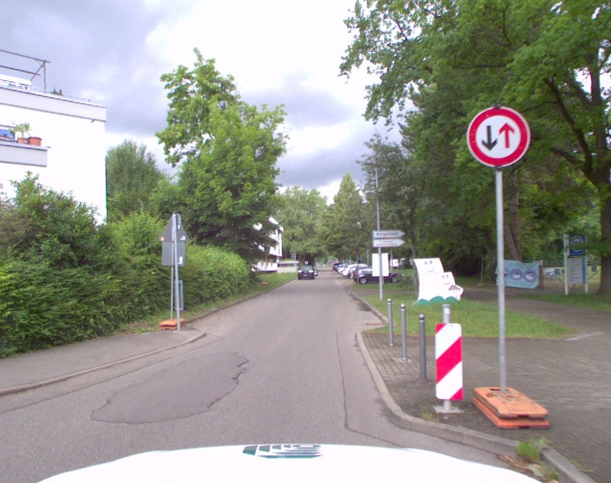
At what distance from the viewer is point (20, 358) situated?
8.07 m

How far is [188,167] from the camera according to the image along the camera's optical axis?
29.2m

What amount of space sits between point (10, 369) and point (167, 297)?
23.8 feet

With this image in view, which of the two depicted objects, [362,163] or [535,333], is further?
[362,163]

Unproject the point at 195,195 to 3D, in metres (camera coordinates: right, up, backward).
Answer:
(-6.74, 2.72, -28.35)

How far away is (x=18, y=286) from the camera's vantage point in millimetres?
8458

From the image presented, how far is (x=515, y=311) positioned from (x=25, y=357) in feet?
48.5

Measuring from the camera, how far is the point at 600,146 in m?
21.8

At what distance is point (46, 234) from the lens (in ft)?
31.0

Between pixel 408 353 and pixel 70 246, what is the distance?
7082 mm

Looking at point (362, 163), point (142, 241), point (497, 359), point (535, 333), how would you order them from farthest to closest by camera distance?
1. point (362, 163)
2. point (142, 241)
3. point (535, 333)
4. point (497, 359)

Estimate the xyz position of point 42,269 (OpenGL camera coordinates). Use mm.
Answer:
(-5220, -532, -9029)

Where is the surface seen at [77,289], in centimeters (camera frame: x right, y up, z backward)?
(-489, -100, -983)

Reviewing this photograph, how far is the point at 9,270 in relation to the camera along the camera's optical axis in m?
8.28

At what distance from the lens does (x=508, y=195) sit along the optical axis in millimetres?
29168

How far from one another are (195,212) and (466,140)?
25132mm

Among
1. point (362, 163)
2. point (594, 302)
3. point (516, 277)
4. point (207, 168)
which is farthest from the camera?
point (516, 277)

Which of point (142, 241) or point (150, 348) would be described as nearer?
point (150, 348)

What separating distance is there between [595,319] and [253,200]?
17.8 m

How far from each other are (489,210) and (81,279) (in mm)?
26633

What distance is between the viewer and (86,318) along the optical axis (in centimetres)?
1020

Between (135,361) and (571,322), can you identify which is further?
(571,322)

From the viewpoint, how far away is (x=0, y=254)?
28.1 ft
